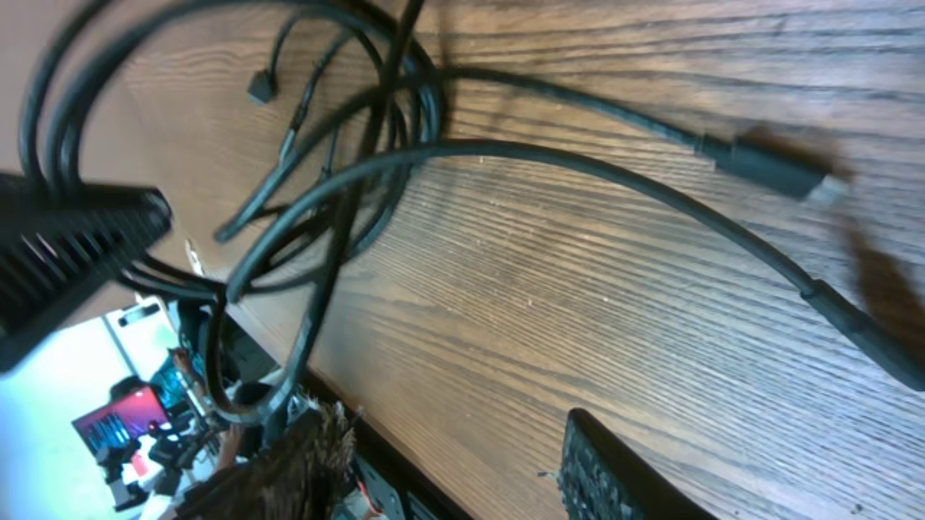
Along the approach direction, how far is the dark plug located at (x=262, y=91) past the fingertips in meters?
0.288 m
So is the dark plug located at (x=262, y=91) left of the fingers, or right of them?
left
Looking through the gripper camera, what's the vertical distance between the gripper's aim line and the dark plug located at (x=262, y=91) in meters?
up: 0.040 m
